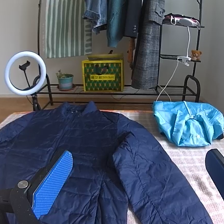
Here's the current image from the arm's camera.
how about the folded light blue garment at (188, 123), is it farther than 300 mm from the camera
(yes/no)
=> yes
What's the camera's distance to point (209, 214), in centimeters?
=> ~27.8 cm
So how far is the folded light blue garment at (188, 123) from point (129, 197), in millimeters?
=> ~381 mm
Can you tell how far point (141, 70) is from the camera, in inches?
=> ~41.3 in
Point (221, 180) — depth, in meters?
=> ~0.071 m
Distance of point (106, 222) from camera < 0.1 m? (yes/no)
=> no
